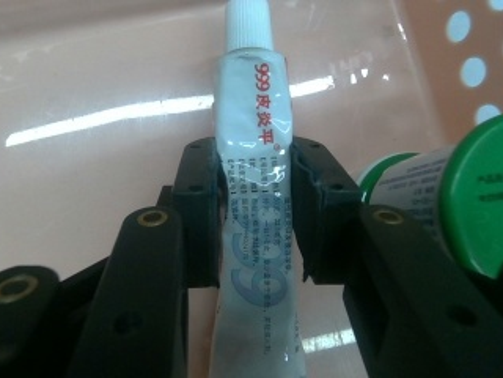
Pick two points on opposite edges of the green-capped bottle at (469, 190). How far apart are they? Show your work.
Real size ~ 2.5 cm
Edge pixels: (462, 142), (482, 273)
Size in pixels = sqrt((482 - 462)**2 + (273 - 142)**2) = 133 px
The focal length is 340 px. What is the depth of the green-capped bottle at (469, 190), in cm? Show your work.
Distance from the camera = focal length * real size / size in pixels = 340 * 2.5 / 133 = 6.4 cm
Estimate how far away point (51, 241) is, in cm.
10.9
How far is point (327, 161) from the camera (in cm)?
8.9
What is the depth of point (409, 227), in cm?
7.0
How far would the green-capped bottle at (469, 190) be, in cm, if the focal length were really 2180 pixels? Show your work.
Distance from the camera = focal length * real size / size in pixels = 2180 * 2.5 / 133 = 41.0 cm
